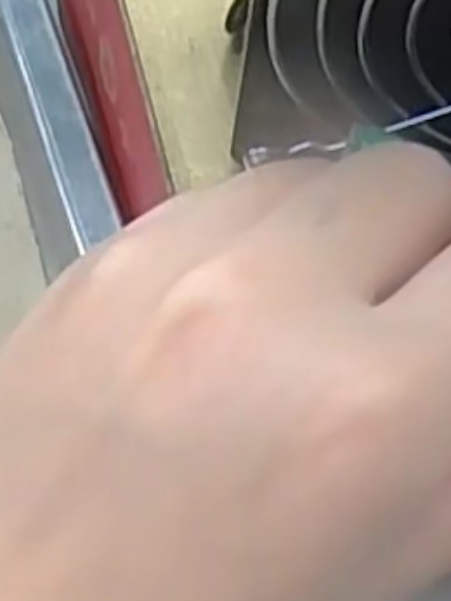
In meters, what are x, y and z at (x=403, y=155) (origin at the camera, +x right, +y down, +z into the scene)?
(0.027, -0.022, 0.155)

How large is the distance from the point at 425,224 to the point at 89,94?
0.418 feet

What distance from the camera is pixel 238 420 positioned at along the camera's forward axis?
12.5 cm

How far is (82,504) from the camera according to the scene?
133 millimetres

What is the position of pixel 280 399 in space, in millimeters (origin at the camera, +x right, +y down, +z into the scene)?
(7, 12, 123)

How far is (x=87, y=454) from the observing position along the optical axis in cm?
13.2

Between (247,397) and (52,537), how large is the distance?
3.4 centimetres

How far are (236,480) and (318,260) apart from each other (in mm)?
31

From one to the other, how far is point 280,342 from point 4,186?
0.520ft

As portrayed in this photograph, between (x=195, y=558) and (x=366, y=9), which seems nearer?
(x=195, y=558)

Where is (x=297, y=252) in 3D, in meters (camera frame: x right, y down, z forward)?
(0.009, -0.006, 0.134)

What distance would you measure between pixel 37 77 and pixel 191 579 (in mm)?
162

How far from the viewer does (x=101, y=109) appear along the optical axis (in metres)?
0.249

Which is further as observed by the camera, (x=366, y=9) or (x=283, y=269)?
(x=366, y=9)

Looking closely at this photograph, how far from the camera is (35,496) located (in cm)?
13.5

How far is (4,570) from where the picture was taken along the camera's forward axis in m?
0.136

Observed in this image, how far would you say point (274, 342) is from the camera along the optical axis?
12.4cm

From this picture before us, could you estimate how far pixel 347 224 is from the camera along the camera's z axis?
140 mm

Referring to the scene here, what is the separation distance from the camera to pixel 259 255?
0.131 metres
